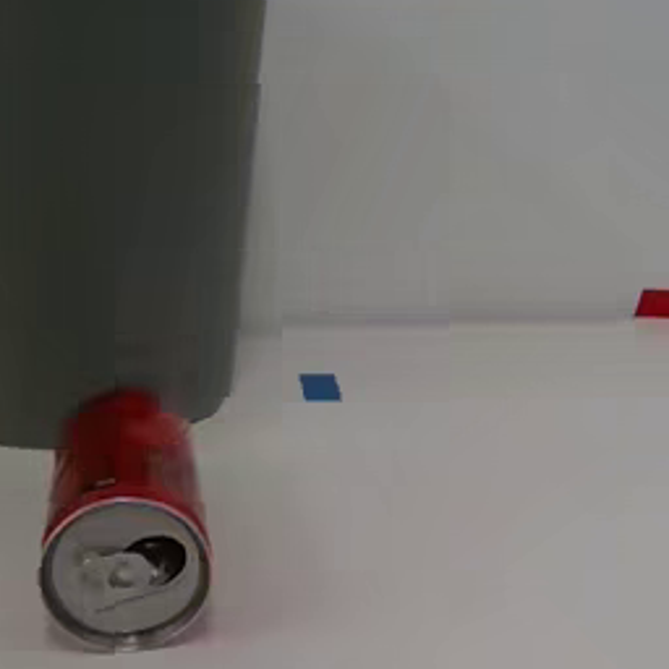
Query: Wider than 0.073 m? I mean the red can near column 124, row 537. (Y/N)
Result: N
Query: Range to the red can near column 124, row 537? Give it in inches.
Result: 12.1 in
